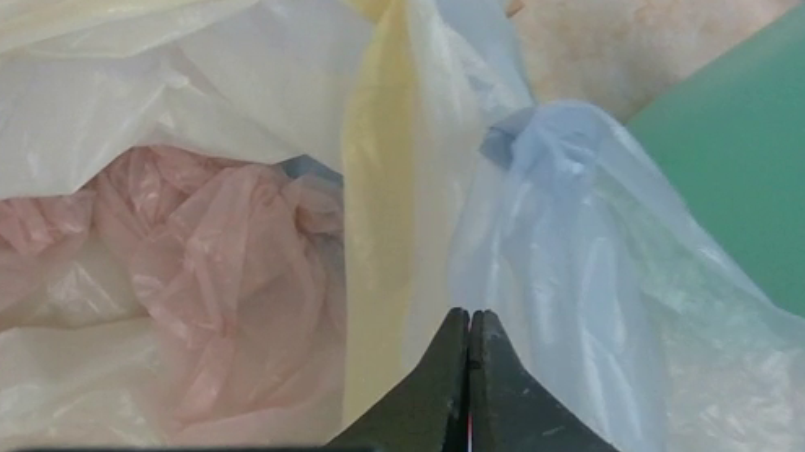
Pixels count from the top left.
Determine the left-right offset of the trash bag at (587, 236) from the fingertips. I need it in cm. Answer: About 3.4 cm to the right.
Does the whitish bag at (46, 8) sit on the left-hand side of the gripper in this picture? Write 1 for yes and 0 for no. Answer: 1
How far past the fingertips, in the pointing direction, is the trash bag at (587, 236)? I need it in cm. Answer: About 5.3 cm.
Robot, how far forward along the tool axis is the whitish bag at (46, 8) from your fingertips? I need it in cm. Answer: Approx. 5.7 cm.
